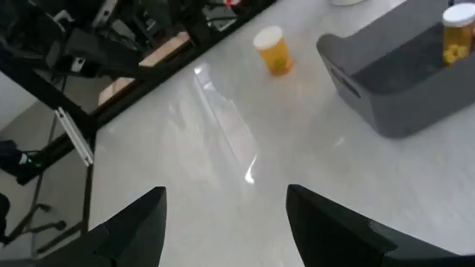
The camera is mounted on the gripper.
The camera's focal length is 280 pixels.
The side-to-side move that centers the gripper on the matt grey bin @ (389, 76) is 22 cm to the right.
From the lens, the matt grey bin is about 35 cm away.
